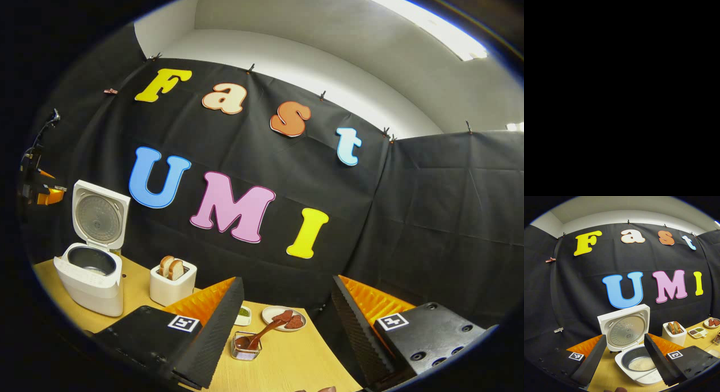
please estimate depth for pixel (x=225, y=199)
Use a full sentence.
Pixel (x=225, y=199) is at a depth of 85.7 centimeters.
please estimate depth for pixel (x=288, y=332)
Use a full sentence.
Pixel (x=288, y=332) is at a depth of 51.2 centimeters.
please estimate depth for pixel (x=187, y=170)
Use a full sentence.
Pixel (x=187, y=170) is at a depth of 84.4 centimeters.
